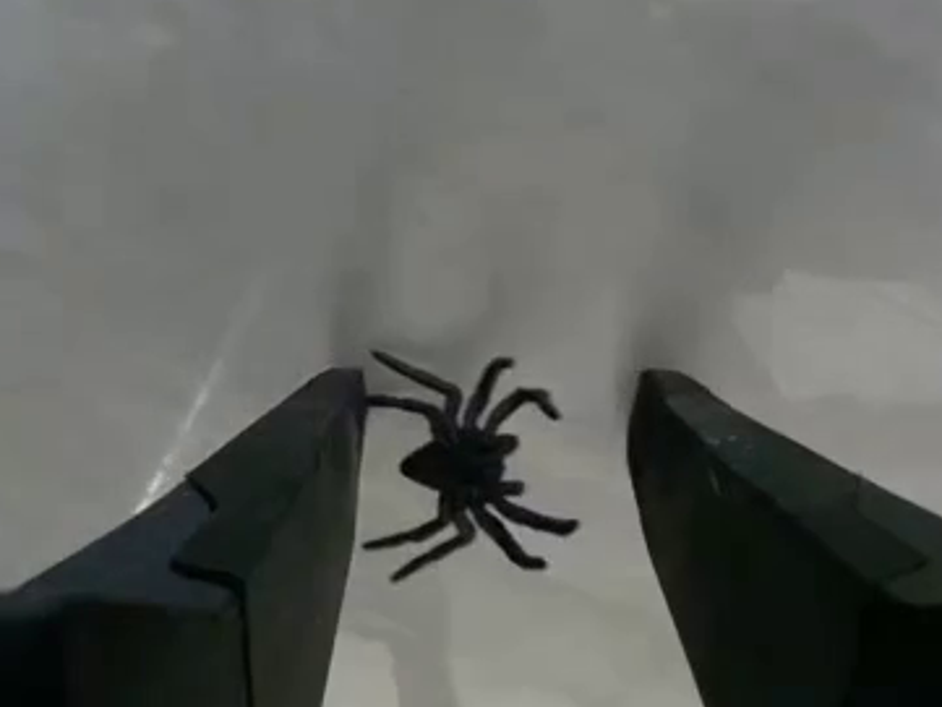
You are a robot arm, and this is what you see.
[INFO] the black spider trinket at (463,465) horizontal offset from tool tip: left by 0.006 meters
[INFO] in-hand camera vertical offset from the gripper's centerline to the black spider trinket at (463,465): down by 0.008 meters
